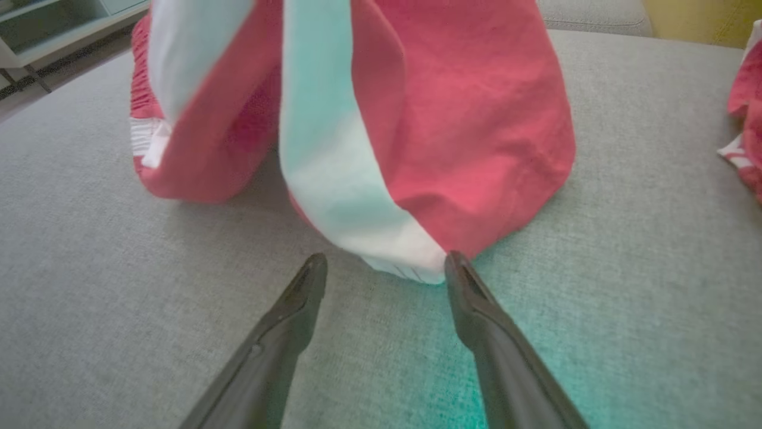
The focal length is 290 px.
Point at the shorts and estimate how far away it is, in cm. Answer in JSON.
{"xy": [477, 118], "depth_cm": 11.9}
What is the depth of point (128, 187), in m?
0.183
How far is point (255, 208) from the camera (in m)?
0.157
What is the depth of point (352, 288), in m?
0.125
